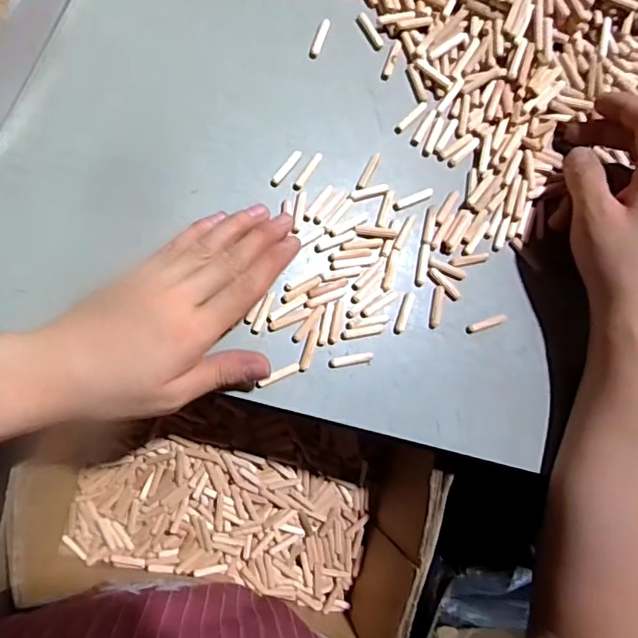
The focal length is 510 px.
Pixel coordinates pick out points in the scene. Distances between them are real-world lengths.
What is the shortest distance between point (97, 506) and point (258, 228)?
284 mm

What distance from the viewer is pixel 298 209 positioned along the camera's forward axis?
0.356 meters

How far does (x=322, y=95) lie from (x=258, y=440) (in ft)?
0.936

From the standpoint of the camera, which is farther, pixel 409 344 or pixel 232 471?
pixel 232 471

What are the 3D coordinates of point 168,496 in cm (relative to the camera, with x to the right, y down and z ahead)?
(-12.9, 15.3, 42.7)

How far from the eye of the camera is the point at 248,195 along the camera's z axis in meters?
0.354

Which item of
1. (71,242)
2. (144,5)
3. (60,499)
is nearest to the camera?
(71,242)

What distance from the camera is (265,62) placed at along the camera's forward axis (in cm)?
37.2

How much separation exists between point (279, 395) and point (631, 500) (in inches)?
8.96

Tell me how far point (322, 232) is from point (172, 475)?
0.245 metres

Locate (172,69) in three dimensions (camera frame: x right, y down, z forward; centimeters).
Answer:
(-10.3, -17.4, 35.6)

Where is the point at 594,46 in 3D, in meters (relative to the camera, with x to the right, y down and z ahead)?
(0.200, -0.199, 0.398)

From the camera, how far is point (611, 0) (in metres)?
0.385

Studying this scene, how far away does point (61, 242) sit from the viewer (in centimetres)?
32.0

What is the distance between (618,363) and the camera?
33.3 cm

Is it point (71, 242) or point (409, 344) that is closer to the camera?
point (71, 242)

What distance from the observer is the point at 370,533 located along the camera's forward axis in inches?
18.51

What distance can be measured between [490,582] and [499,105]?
63.8 centimetres

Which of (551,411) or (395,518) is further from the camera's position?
(395,518)

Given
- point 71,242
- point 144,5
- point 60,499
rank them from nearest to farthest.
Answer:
point 71,242, point 144,5, point 60,499

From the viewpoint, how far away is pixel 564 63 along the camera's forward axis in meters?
0.393

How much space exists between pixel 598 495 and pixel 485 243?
182 mm

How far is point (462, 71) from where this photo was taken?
1.274 ft
